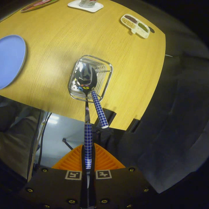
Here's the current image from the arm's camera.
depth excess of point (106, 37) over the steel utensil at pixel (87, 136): 12.0 cm
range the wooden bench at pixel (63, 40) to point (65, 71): 12.0 cm
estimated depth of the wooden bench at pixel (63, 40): 20.2 cm
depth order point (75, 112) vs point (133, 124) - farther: point (133, 124)
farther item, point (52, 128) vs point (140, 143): point (52, 128)
